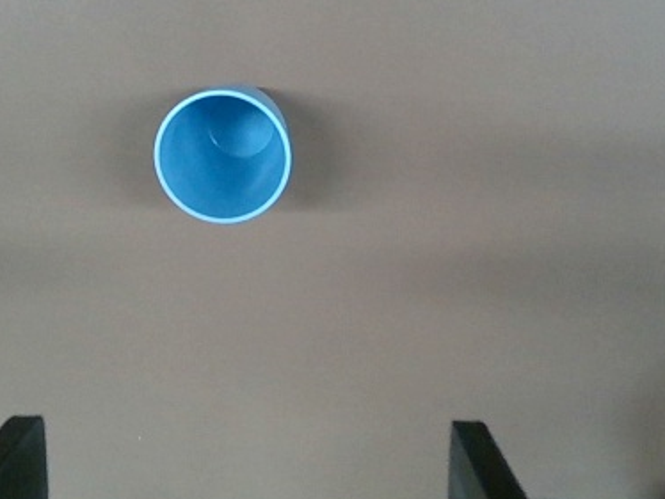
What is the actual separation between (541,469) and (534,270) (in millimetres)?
181

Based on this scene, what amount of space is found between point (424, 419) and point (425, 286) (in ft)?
0.389

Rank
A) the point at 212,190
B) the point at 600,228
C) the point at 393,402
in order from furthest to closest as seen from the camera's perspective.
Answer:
the point at 393,402
the point at 600,228
the point at 212,190

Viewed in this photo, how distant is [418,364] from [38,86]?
1.176 feet

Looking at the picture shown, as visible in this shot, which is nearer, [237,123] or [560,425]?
[237,123]

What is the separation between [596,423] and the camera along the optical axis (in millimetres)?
586

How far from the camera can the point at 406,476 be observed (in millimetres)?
600

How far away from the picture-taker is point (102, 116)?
1.583 ft

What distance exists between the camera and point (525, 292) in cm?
54.1

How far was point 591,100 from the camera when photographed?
48.9 cm

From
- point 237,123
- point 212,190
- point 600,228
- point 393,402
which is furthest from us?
point 393,402

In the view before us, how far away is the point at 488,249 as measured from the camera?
528mm

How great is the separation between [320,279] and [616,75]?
0.851ft

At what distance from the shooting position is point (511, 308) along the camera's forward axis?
0.546m

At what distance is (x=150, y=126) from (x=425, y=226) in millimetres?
216

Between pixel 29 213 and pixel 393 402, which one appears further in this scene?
pixel 393 402

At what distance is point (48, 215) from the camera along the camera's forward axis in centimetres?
50.8

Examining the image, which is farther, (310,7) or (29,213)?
(29,213)

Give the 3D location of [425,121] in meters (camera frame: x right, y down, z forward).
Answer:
(0.066, -0.092, 0.491)

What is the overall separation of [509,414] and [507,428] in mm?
13

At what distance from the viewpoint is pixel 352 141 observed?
1.624 feet

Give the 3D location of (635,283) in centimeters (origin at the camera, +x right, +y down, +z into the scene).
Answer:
(23.2, 2.5, 54.1)

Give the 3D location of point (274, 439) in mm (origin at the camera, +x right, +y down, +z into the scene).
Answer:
(-49, 156, 584)
